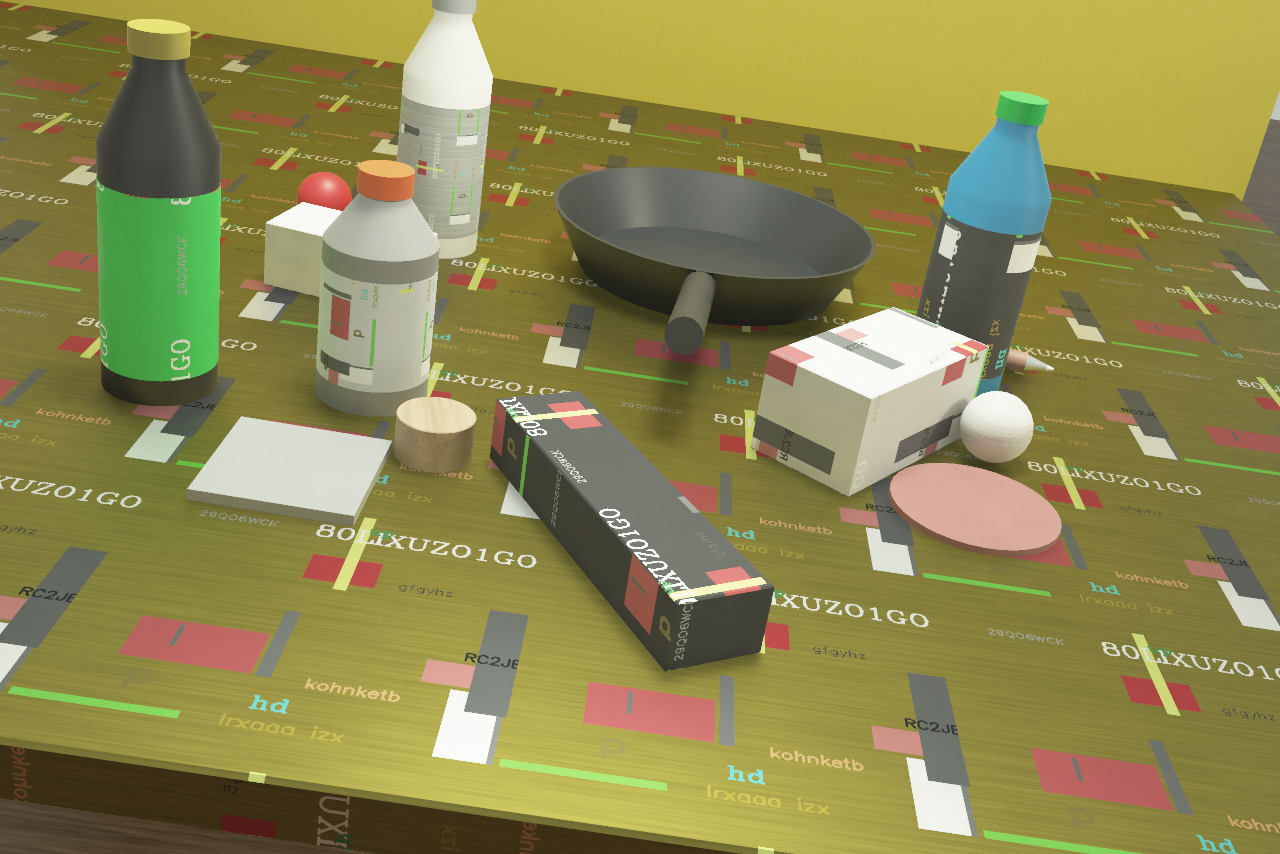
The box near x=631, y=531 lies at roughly 66.3 cm from the camera.
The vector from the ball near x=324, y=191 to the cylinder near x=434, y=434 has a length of 35.8 cm.
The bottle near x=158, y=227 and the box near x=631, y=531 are 29.3 cm apart.
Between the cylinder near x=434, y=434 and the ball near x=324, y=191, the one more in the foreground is the cylinder.
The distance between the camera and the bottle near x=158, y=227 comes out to 73.8 cm.
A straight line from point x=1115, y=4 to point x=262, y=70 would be 86.2 cm long.
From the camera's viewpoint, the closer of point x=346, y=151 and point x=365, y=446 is point x=365, y=446.
